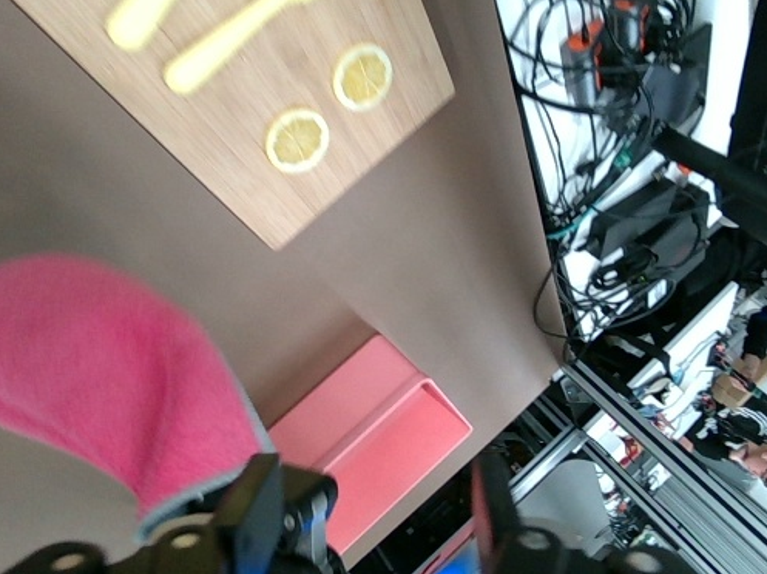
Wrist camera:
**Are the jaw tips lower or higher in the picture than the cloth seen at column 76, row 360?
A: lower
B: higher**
A

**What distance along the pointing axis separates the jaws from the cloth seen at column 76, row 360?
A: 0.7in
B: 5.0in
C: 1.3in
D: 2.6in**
B

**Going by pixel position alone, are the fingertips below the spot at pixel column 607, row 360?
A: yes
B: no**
A

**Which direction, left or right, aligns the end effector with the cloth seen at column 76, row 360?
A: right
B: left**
B

